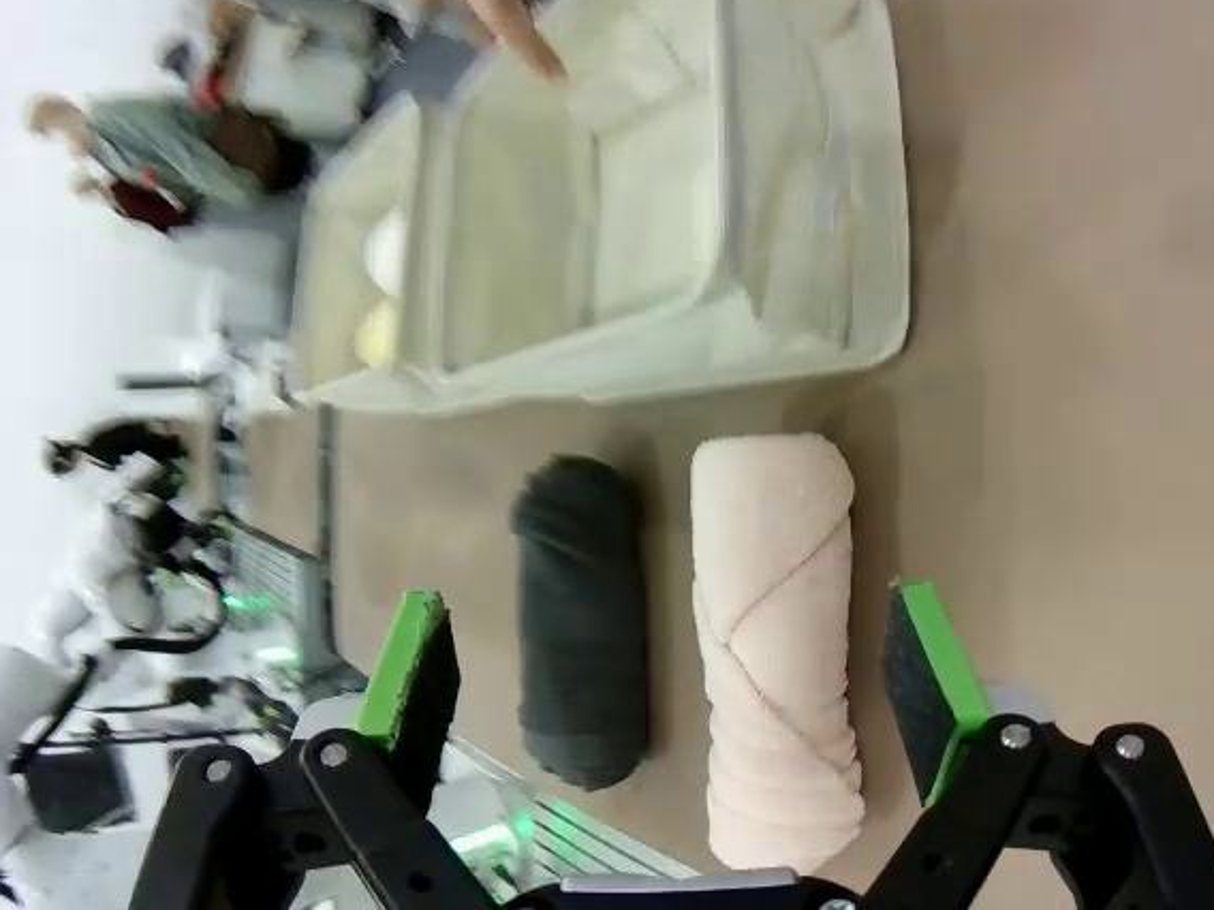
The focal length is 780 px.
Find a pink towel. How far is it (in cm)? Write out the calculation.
Position in the image: (772, 494)
Endpoints: (705, 656), (848, 653)
Size in pixels = sqrt((848 - 705)^2 + (656 - 653)^2) = 143 px
Actual size: about 6.8 cm
Depth = focal length * actual size / size in pixels = 780 * 6.8 / 143 = 37.1 cm
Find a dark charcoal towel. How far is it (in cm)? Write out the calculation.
Position in the image: (578, 513)
Endpoints: (521, 625), (647, 621)
Size in pixels = sqrt((647 - 521)^2 + (625 - 621)^2) = 126 px
Actual size: about 7.9 cm
Depth = focal length * actual size / size in pixels = 780 * 7.9 / 126 = 48.9 cm
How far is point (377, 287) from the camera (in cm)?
76.5
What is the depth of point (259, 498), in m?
2.300
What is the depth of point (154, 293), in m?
3.549
